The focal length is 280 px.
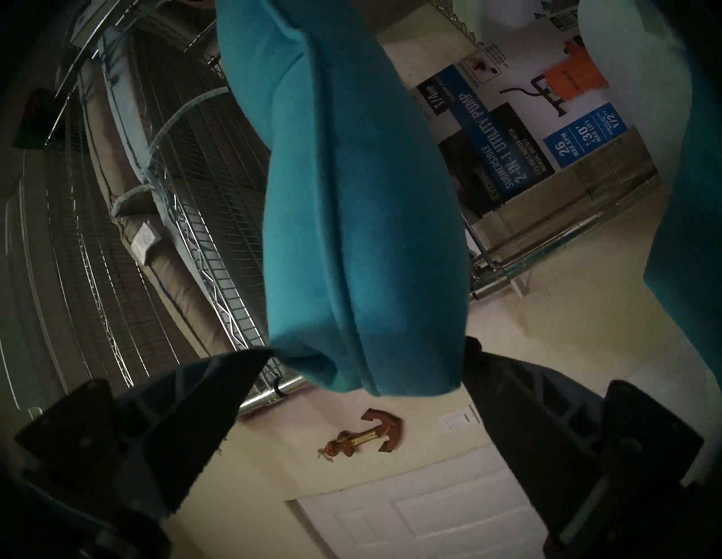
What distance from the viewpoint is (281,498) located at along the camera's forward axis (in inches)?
42.24

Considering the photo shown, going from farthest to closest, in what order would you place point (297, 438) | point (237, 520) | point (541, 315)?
point (237, 520)
point (297, 438)
point (541, 315)

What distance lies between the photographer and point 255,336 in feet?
1.552

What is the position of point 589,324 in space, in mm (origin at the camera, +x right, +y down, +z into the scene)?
(648, 135, 689)

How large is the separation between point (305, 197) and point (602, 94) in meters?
0.440

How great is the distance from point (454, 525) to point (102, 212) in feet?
5.243

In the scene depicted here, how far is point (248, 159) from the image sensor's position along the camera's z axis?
0.813 metres

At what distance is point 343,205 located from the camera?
3.43 inches

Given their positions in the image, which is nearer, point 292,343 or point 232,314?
point 292,343

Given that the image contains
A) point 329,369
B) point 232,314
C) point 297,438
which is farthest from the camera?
point 297,438

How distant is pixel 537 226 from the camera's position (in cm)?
66.3

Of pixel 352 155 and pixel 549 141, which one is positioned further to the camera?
pixel 549 141

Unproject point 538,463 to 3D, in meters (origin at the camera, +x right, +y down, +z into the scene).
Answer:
(0.047, 0.049, 0.061)

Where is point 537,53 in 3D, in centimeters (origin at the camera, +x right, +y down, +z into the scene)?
(23.8, -29.9, 29.7)

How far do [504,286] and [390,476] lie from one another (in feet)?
3.095

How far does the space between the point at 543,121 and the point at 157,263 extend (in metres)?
0.700

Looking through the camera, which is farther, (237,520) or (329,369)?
(237,520)

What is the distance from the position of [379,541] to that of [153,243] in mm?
1373

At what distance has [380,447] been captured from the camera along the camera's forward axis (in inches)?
34.97

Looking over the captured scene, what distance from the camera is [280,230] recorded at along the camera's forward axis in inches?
3.99

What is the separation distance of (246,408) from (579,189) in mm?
884

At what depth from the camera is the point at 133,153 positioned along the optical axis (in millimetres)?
508

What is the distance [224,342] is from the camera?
0.513m
